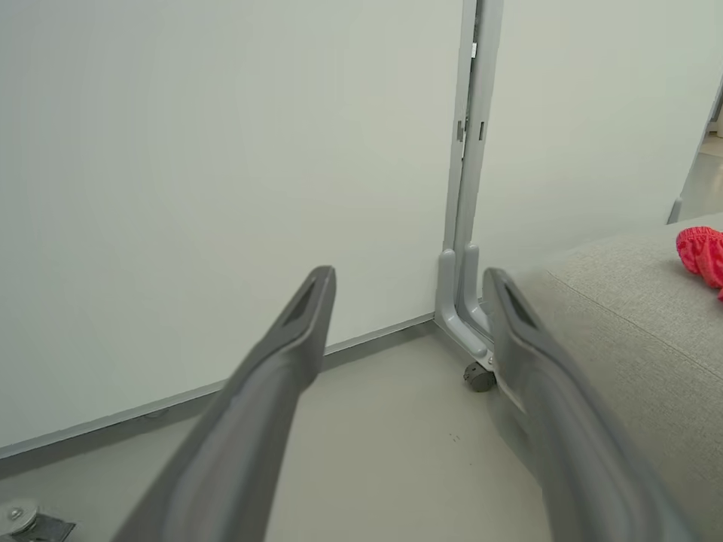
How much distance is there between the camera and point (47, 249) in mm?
485

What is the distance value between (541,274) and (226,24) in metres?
0.540

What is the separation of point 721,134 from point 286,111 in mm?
4983

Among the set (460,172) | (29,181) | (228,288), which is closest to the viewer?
(29,181)

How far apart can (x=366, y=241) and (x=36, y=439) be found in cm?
59.7

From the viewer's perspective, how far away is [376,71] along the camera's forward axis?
1.836 ft

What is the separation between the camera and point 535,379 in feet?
0.236

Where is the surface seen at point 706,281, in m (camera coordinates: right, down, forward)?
(0.419, 0.014, 0.402)

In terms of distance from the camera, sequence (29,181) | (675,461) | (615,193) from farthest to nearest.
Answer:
(615,193) > (29,181) > (675,461)

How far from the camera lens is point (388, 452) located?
0.626m

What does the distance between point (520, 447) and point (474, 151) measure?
0.548 metres

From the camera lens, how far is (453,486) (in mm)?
570

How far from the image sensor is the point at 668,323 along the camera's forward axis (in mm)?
380

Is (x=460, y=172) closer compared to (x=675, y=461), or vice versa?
(x=675, y=461)

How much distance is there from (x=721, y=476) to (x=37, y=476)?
0.910 metres

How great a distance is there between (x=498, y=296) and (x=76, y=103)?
21.07 inches

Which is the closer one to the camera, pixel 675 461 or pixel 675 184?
pixel 675 461

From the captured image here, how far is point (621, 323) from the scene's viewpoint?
409mm

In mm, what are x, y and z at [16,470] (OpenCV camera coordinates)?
(-552, 320, 615)

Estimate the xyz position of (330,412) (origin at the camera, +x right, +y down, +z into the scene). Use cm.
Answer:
(-5.6, 26.5, 70.7)

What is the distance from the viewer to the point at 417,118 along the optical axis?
0.623 metres

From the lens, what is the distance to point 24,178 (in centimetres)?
44.3
